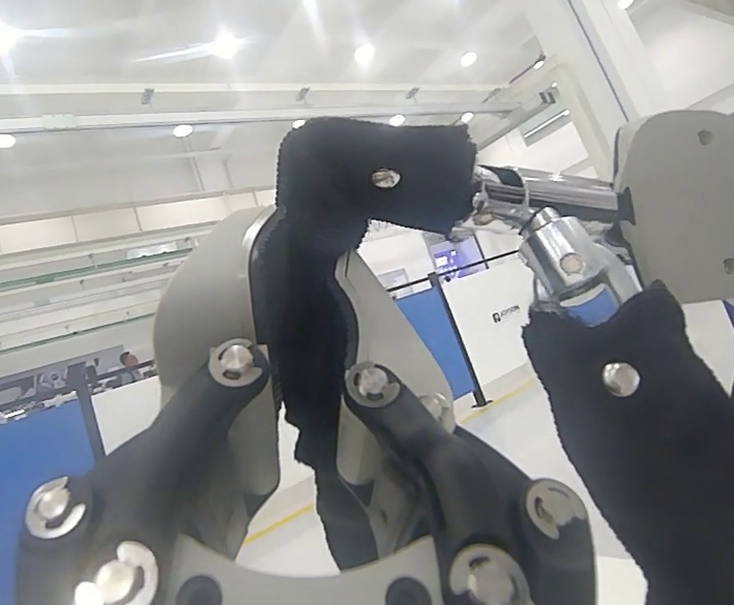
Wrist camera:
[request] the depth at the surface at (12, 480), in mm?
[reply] ~2392 millimetres.
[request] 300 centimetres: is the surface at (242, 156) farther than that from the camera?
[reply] Yes.
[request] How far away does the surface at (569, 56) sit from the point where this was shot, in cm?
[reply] ~559.8 centimetres.
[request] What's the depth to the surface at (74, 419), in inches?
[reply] ~103.1 inches.
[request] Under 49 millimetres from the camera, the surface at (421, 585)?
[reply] No.
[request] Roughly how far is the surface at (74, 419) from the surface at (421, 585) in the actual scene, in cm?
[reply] ~308.8 centimetres.
